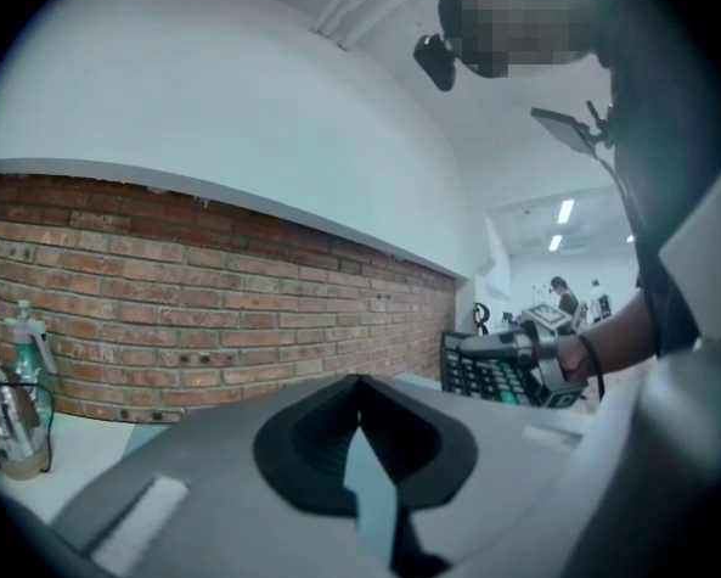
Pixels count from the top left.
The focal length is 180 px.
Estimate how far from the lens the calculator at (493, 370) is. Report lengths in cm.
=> 22.8
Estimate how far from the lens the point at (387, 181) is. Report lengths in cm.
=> 79.2
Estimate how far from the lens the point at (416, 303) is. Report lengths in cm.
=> 114.8
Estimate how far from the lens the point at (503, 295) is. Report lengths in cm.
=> 366.6
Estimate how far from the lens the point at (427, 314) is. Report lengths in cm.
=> 124.7
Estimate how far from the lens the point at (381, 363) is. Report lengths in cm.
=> 89.2
